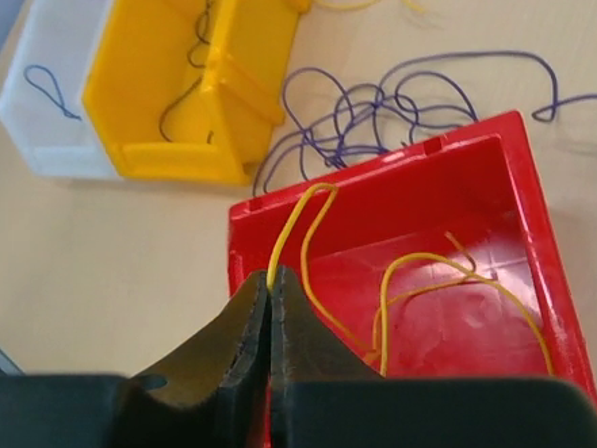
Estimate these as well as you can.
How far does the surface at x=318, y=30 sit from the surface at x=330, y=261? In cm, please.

Approximately 17.2 centimeters.

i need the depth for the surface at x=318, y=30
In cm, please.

The depth is 37.7 centimeters.

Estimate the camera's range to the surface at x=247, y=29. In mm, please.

334 millimeters.

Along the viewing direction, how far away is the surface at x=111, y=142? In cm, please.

It's 38.2 centimeters away.

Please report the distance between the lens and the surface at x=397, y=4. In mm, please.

Approximately 346 millimeters.

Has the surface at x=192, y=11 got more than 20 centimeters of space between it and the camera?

yes

